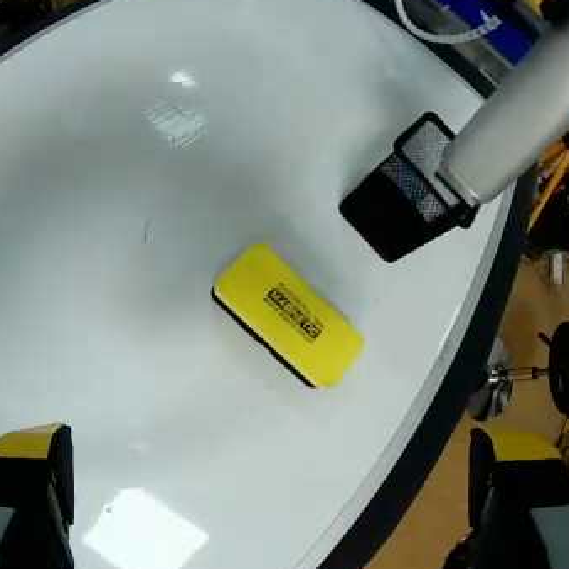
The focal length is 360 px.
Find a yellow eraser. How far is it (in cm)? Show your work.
Position in the image: (260, 292)
Edge pixels: (233, 265), (345, 371)
Apparent size = √((345 − 233)² + (371 − 265)²) = 154 px
Physical size ≈ 10.9 cm
Depth = focal length × physical size ÷ apparent size = 360 × 10.9 ÷ 154 = 25.5 cm
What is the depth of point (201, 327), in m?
0.250
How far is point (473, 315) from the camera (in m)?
0.323
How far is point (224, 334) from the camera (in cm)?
25.3
